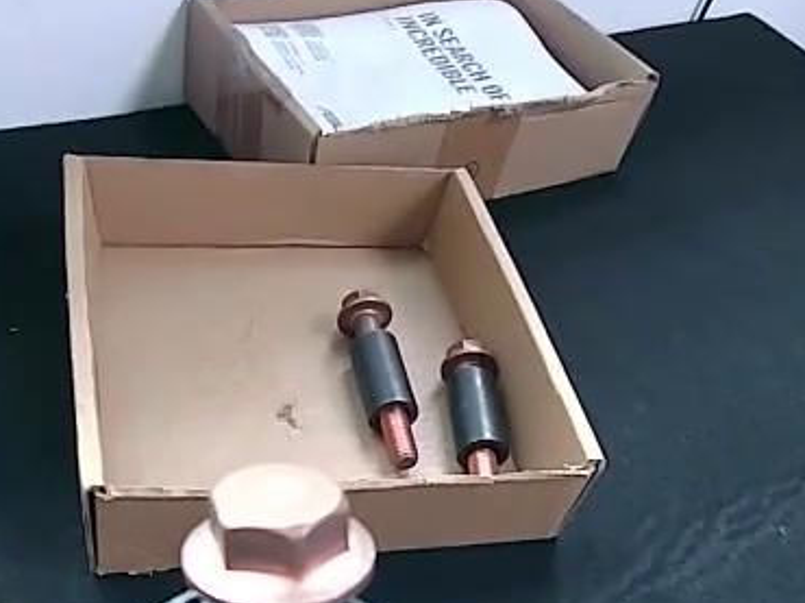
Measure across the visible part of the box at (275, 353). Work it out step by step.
Physical span ≈ 15.2 cm
Opposite edges: (75, 366), (546, 337)
Span in the image = √((546 − 75)² + (366 − 337)²) = 472 px
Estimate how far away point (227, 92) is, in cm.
42.1
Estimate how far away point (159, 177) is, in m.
0.358
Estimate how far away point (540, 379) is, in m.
0.325
